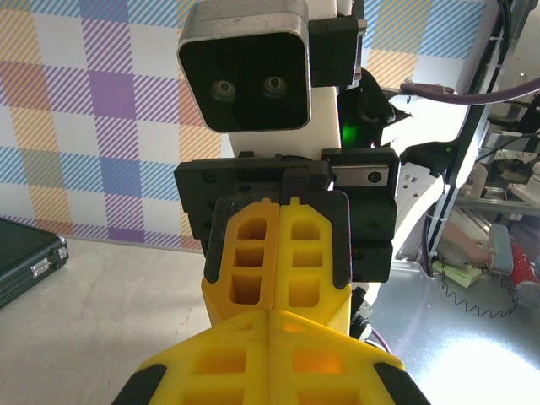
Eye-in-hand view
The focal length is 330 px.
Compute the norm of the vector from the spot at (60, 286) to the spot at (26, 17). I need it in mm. 492 millimeters
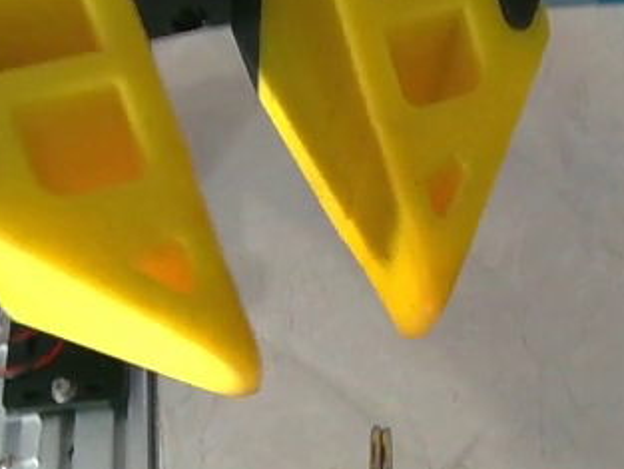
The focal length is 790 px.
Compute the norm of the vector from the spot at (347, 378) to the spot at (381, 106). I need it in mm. 397 millimeters
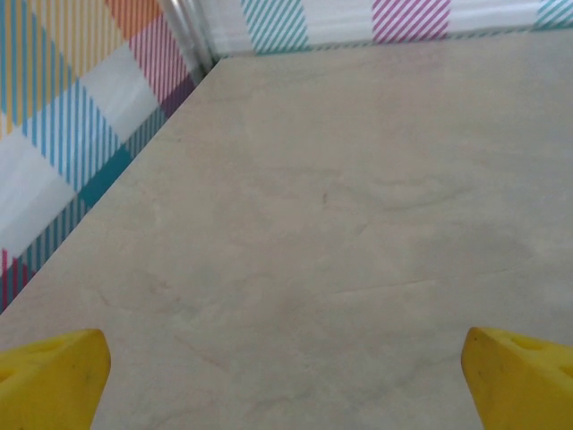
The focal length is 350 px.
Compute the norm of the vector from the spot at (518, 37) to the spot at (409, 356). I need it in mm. 367 millimeters
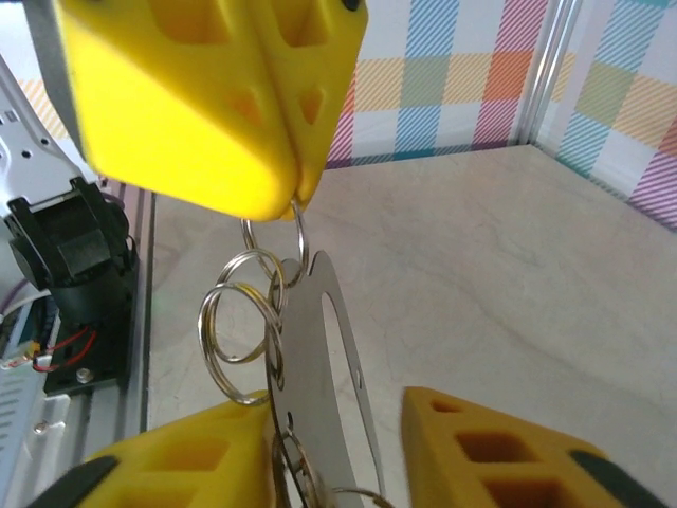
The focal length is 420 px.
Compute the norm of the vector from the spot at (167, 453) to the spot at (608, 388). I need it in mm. 437 millimeters
